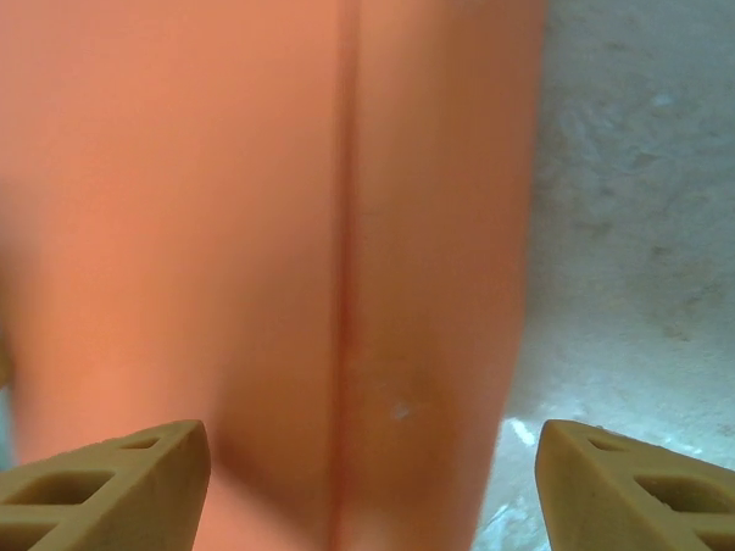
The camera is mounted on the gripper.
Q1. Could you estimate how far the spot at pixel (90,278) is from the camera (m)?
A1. 0.125 m

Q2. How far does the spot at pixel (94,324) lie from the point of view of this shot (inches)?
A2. 5.0 in

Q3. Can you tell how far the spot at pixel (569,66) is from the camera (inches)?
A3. 4.8 in

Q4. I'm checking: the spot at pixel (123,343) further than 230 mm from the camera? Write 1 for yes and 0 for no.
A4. 0

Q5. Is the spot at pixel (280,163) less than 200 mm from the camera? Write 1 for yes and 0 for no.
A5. 1

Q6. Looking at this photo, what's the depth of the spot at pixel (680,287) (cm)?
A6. 11.8 cm

